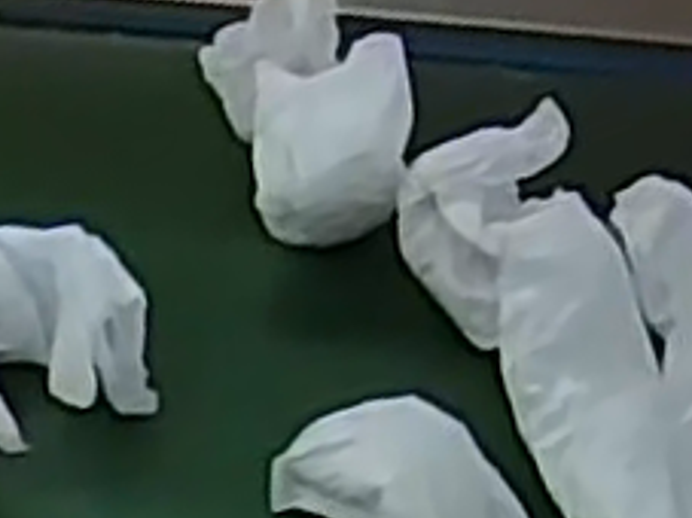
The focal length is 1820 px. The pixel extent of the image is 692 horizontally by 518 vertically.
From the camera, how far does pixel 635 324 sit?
90.2 centimetres

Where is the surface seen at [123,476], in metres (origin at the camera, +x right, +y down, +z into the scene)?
(-0.106, 0.104, 0.875)

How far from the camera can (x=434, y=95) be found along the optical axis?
1.180 metres

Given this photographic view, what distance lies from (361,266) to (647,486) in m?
0.220

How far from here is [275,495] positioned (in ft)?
2.804

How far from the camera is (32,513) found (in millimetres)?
859

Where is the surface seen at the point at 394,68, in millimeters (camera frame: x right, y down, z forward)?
(26, -99, 951)

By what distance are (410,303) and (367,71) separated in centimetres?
12.5

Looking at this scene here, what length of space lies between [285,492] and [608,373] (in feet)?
0.546

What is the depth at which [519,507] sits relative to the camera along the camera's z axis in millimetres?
850

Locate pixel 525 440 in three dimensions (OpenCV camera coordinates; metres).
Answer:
(0.087, 0.088, 0.878)

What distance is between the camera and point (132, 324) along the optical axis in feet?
2.865

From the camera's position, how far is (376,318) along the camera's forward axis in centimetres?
98.2

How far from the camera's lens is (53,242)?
0.905 meters

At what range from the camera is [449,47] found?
1.175 meters
